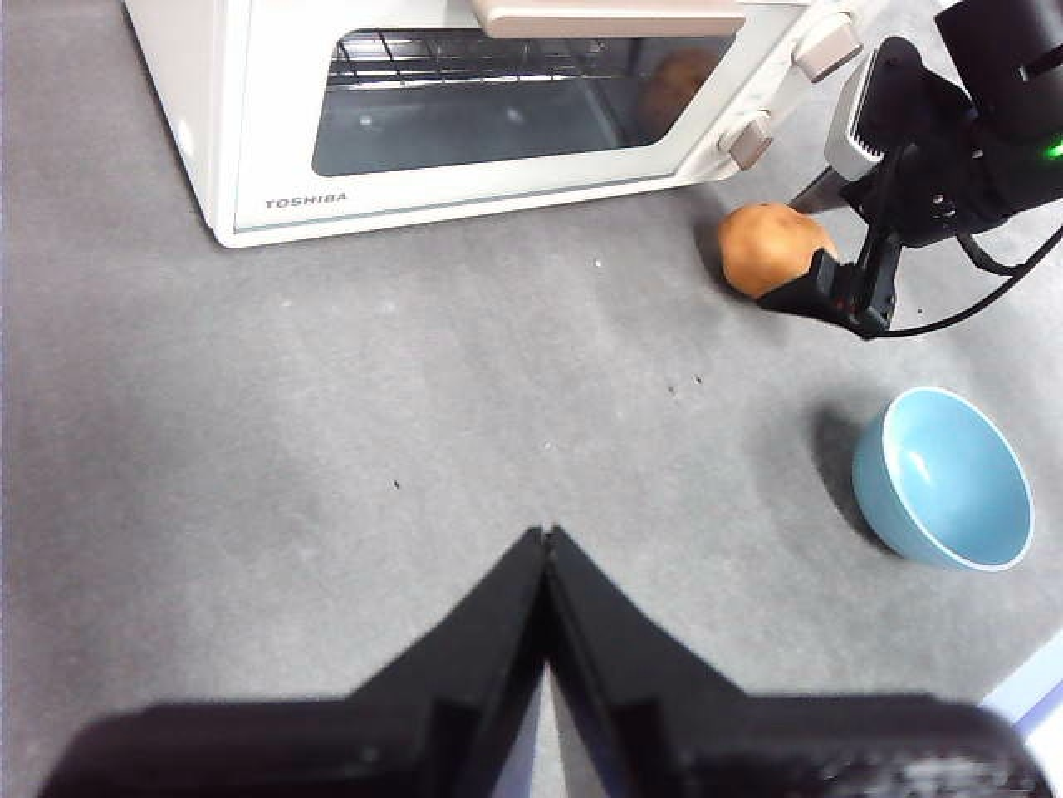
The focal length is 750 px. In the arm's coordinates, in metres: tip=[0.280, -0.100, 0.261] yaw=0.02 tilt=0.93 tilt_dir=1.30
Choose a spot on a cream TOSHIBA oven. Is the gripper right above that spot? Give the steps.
Cream TOSHIBA oven: at (467, 117)
Spot straight below the gripper: (344, 744)
Gap right in the image ≈ 0.026 m
Gap up in the image ≈ 0.351 m
Image right, in the arm's axes = (cos(yaw), sin(yaw)) = (cos(0.02), sin(0.02)) = (1.000, 0.020)
Image up, in the arm's axes = (-sin(yaw), cos(yaw)) = (-0.020, 1.000)
Move = gap right × image right + gap up × image up = 0.026 × (1.000, 0.020) + 0.351 × (-0.020, 1.000) = (0.019, 0.352) m
Target = tip + move = (0.280, -0.100) + (0.019, 0.352) = (0.299, 0.252) m
Length of the move = √(0.019² + 0.352²) = 0.353 m
Lined up (within 0.02 m)? 0.353 ≥ 0.02, so no
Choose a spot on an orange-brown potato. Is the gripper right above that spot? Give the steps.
Orange-brown potato: at (768, 248)
Spot straight below the gripper: (344, 744)
Gap right in the image ≈ 0.232 m
Gap up in the image ≈ 0.300 m
Image right, in the arm's axes = (cos(yaw), sin(yaw)) = (cos(0.02), sin(0.02)) = (1.000, 0.020)
Image up, in the arm's axes = (-sin(yaw), cos(yaw)) = (-0.020, 1.000)
Move = gap right × image right + gap up × image up = 0.232 × (1.000, 0.020) + 0.300 × (-0.020, 1.000) = (0.226, 0.305) m
Target = tip + move = (0.280, -0.100) + (0.226, 0.305) = (0.506, 0.205) m
Length of the move = √(0.226² + 0.305²) = 0.380 m
Lined up (within 0.02 m)? 0.380 ≥ 0.02, so no
